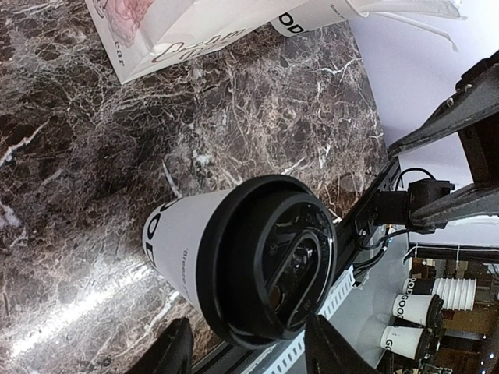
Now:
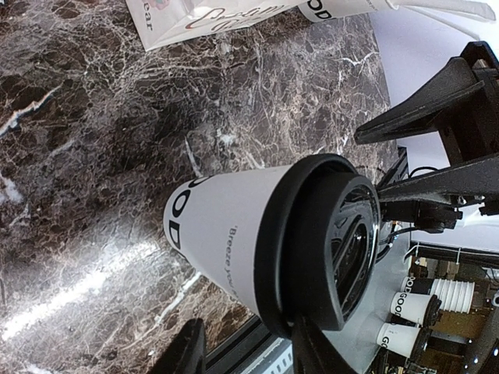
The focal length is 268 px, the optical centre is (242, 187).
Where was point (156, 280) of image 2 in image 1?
[143, 292]
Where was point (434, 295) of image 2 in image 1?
[436, 295]
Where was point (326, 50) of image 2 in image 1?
[302, 63]
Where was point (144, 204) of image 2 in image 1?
[128, 223]
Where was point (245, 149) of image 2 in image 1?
[222, 167]
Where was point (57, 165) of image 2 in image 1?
[48, 192]
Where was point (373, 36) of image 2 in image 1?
[353, 42]
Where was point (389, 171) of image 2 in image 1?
[379, 175]
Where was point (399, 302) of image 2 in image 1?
[401, 304]
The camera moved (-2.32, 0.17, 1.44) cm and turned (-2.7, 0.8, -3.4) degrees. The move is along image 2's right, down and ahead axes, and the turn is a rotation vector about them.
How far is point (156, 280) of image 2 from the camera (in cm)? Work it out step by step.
In image 1: (143, 292)
Lens distortion: too large to triangulate
Depth ≈ 17.9 cm
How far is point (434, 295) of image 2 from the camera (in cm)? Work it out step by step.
In image 1: (436, 295)
Lens distortion: too large to triangulate
Depth ≈ 52.0 cm
